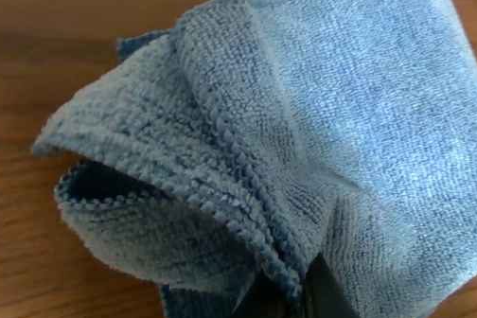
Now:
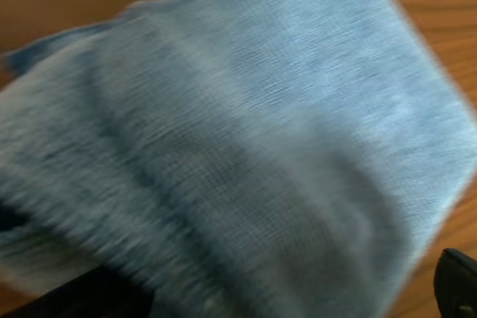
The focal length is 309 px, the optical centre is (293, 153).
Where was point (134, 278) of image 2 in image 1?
on the gripper
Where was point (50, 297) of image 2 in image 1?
on the gripper
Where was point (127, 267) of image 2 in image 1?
on the gripper
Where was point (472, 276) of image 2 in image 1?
on the gripper
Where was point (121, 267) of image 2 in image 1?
on the gripper
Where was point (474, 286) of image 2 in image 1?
on the gripper
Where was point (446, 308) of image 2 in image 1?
on the gripper
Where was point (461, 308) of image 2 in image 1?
on the gripper
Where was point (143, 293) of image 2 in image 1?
on the gripper
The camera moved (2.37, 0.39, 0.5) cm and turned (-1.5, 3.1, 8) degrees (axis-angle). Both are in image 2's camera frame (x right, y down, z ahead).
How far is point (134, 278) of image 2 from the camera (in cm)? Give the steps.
Match in image 1: it moves with the camera, so can't triangulate
Depth by eye ≈ 8.2 cm
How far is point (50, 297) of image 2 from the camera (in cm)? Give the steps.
Match in image 1: it moves with the camera, so can't triangulate
Depth by eye ≈ 6.2 cm
